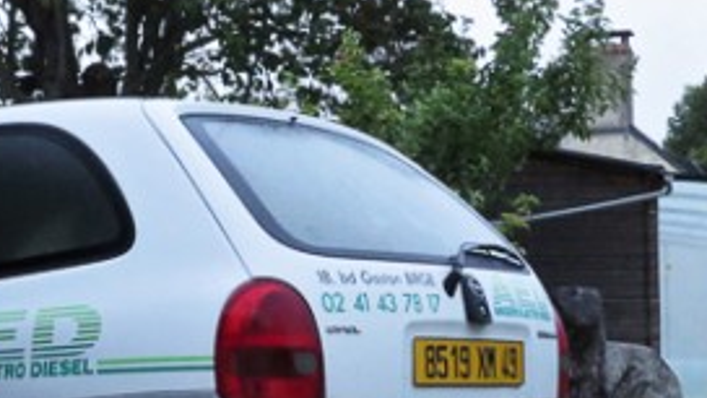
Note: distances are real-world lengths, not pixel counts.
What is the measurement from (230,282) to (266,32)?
1530 centimetres

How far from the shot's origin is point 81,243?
16.6ft

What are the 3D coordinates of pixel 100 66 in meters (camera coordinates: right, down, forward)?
(-2.90, -1.52, 20.47)

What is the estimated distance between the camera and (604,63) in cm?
1467

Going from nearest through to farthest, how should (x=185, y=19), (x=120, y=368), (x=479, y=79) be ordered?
1. (x=120, y=368)
2. (x=479, y=79)
3. (x=185, y=19)

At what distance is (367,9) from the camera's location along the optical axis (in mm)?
20090

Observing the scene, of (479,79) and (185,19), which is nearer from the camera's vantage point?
(479,79)

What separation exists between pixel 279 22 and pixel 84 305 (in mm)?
15020

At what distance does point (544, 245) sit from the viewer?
2274cm

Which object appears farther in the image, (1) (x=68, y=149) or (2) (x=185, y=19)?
(2) (x=185, y=19)

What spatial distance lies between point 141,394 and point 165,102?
1.00 meters

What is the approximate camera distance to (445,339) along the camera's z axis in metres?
5.13

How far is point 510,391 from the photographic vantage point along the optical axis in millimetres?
5395

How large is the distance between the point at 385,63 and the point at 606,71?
565 centimetres

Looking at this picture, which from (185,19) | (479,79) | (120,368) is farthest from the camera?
(185,19)

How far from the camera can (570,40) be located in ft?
46.2

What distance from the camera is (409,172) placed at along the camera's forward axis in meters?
5.94

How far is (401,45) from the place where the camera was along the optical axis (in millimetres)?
20329

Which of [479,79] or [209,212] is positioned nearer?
[209,212]

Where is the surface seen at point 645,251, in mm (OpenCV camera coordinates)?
(3562, 638, 22462)

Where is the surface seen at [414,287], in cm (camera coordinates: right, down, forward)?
(17, 25, 507)

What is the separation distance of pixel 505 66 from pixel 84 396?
9.37 metres

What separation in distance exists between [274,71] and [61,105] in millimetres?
14611
